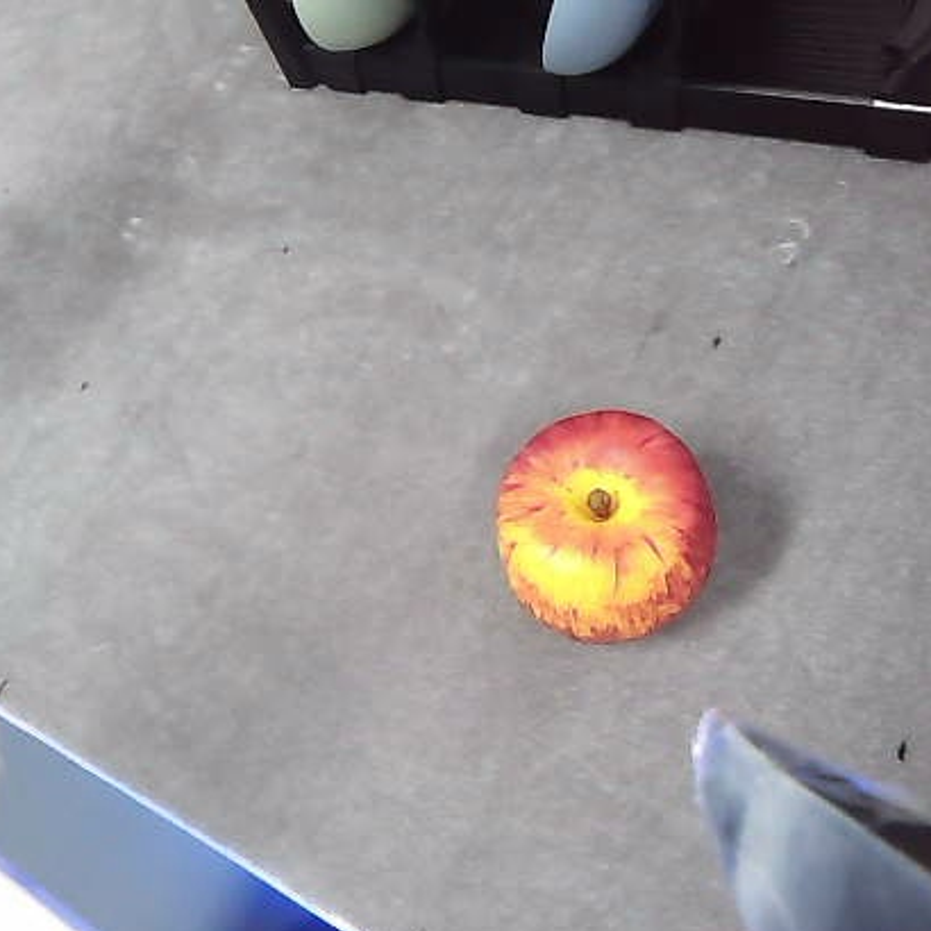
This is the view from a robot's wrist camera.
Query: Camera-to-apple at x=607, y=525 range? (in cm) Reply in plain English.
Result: The scene depth at the apple at x=607, y=525 is 30.9 centimetres.
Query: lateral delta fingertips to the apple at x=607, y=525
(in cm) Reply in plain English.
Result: To line the gripper up with the apple at x=607, y=525, it needs to move 7.7 centimetres right.
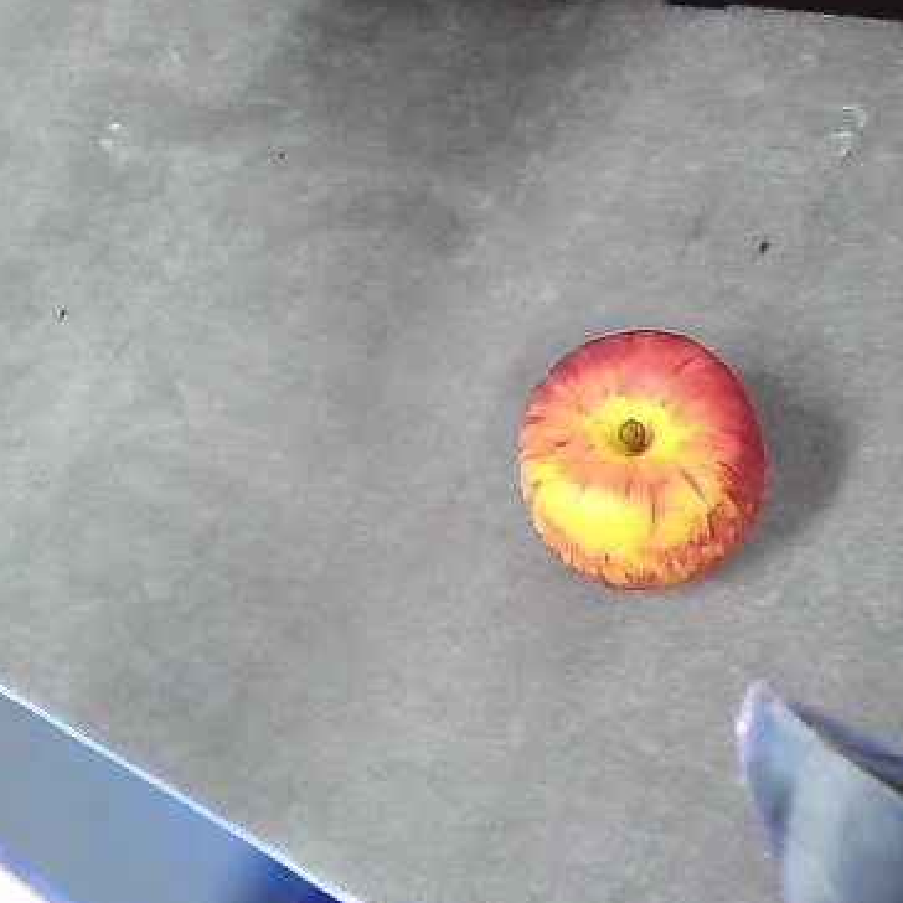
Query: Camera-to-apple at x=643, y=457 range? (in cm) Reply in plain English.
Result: The scene depth at the apple at x=643, y=457 is 30.1 centimetres.
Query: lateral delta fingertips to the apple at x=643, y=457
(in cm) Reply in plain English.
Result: To line the gripper up with the apple at x=643, y=457, it needs to move 7.5 centimetres right.
